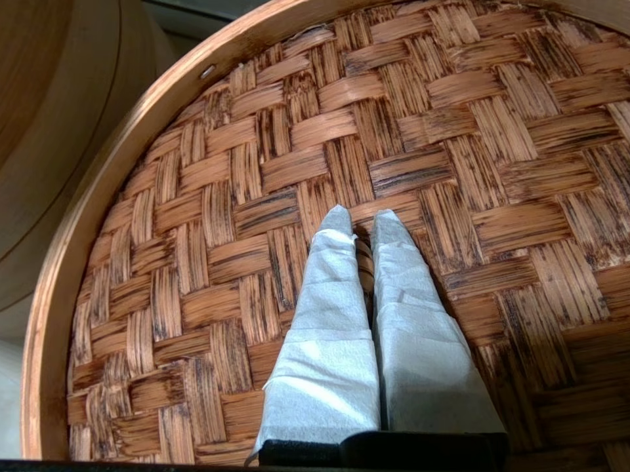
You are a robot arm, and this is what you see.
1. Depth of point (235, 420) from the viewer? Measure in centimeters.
13.1
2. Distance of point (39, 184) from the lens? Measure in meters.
0.201
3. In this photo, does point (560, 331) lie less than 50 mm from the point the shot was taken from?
no
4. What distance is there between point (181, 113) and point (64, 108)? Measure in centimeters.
5.8
